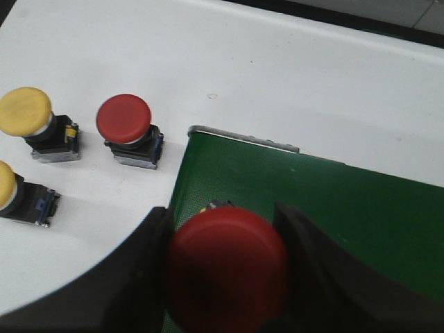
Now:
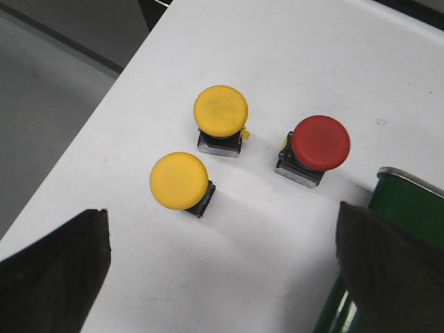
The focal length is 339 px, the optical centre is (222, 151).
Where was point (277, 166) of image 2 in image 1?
[114, 156]
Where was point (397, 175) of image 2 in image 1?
[200, 131]
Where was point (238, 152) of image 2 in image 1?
[74, 152]
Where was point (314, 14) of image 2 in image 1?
[137, 15]
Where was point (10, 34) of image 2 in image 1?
out of view
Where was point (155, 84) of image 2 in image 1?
out of view
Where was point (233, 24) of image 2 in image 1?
[60, 38]
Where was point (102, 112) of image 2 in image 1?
out of view
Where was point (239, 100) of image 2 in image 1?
[39, 97]
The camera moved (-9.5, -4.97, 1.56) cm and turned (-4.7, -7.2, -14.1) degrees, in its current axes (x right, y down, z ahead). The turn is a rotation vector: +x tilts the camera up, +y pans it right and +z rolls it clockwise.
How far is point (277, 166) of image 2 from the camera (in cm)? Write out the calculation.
Same point in image 1: (114, 156)
Lens distortion: small
Corrected for the turn = (114, 156) rotated by (4.7, 7.2, 14.1) degrees = (164, 108)
Disparity in x = 164 - 277 = -113 px
Pixels from centre = 164 - 222 = -58 px
Depth = (focal length * move right - pixels from centre * move ahead) / disparity = (339 * (-9.5) - (-58) * 1.56) / (-113) = (-3220.5 - (-90.48)) / (-113) = -3130.02 / (-113) = 27.7 cm
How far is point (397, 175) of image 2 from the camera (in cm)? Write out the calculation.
Same point in image 1: (200, 131)
Lens distortion: small
Corrected for the turn = (200, 131) rotated by (4.7, 7.2, 14.1) degrees = (251, 104)
Disparity in x = 251 - 397 = -146 px
Pixels from centre = 251 - 222 = 29 px
Depth = (focal length * move right - pixels from centre * move ahead) / disparity = (339 * (-9.5) - 29 * 1.56) / (-146) = (-3220.5 - 45.24) / (-146) = -3265.74 / (-146) = 22.4 cm
